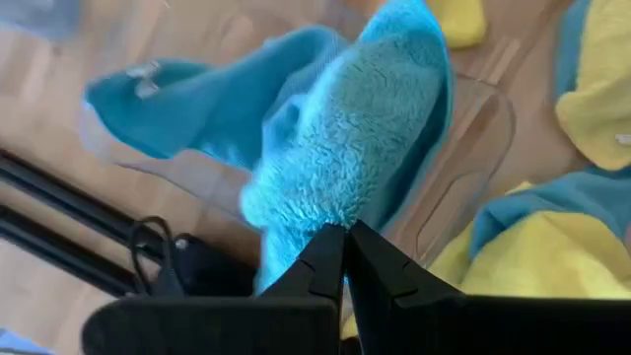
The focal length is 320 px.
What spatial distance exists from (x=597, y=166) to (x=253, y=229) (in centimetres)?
33.2

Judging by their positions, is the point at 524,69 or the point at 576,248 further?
the point at 524,69

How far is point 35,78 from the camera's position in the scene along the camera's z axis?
31.0 centimetres

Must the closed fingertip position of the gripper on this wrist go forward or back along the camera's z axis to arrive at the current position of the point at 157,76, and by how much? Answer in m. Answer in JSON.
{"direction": "forward", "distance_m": 0.118}

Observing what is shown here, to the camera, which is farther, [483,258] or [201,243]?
[201,243]

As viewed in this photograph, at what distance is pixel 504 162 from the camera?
30.9cm

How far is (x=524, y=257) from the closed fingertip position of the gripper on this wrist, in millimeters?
204

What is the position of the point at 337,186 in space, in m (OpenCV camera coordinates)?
(0.007, 0.002, 0.107)

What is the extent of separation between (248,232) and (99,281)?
6.62 inches

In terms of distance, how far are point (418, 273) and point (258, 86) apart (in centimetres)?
22.4

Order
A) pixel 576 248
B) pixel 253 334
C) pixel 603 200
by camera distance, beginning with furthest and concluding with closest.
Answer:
1. pixel 603 200
2. pixel 576 248
3. pixel 253 334

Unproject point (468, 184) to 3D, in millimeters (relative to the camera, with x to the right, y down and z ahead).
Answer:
(149, 4, 314)

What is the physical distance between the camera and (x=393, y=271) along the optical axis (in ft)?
0.223

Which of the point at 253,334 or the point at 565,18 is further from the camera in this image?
the point at 565,18

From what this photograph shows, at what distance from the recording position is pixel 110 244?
33.0 centimetres

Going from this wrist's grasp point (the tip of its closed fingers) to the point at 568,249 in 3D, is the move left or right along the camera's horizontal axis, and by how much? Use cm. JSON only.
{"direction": "right", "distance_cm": 17.9}

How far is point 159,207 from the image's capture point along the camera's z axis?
1.072ft

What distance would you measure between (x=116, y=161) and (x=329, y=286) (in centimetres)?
33.3

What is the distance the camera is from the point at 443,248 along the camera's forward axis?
0.325m

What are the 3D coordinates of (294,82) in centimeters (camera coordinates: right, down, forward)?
(-1.9, -7.8, 25.5)

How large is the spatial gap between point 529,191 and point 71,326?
1.599 feet

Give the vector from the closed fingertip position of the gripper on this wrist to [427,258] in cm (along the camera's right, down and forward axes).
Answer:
(10.2, 6.1, 21.7)

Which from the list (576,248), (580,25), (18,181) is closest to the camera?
(576,248)

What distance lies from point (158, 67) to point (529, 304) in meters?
0.256

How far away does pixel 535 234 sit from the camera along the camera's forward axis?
0.243 m

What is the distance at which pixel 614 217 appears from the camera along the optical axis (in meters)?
0.292

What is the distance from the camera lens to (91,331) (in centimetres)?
3.5
